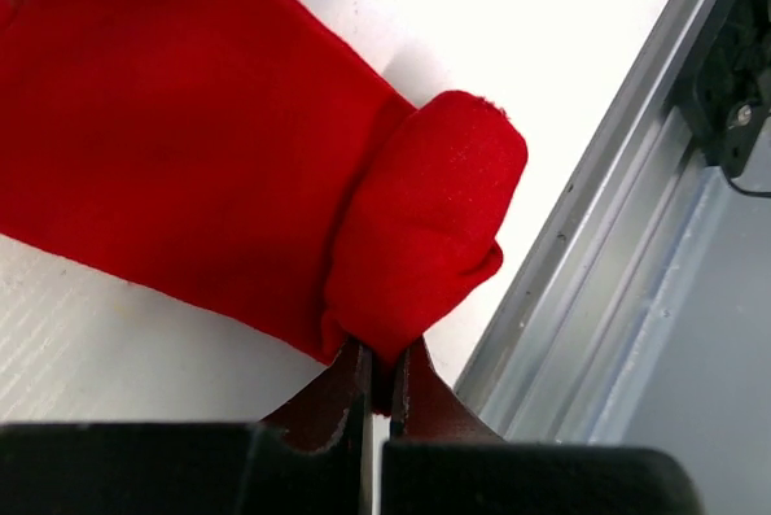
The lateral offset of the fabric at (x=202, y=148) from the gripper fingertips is 5 cm to the left.
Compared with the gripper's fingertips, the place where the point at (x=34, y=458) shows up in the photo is lower.
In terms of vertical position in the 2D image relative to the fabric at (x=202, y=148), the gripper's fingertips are further down.
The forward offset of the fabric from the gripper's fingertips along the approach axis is 2 cm.
